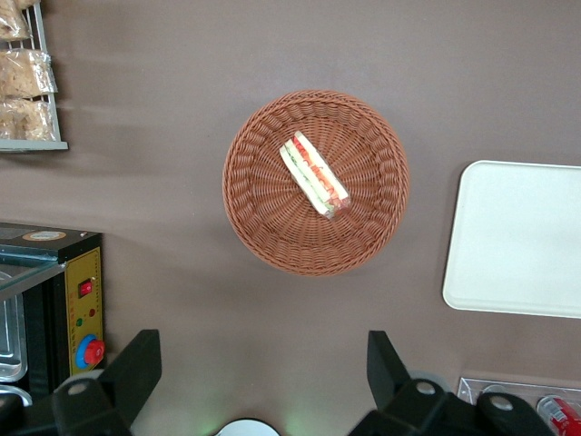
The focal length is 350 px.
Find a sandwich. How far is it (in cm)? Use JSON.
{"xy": [313, 175], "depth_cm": 50.9}
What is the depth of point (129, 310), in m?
0.68
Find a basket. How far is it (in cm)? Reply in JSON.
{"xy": [263, 232], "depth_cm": 60.8}
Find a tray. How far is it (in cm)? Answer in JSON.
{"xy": [517, 241], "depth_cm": 60.9}
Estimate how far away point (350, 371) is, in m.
0.68
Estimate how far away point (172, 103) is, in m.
0.59
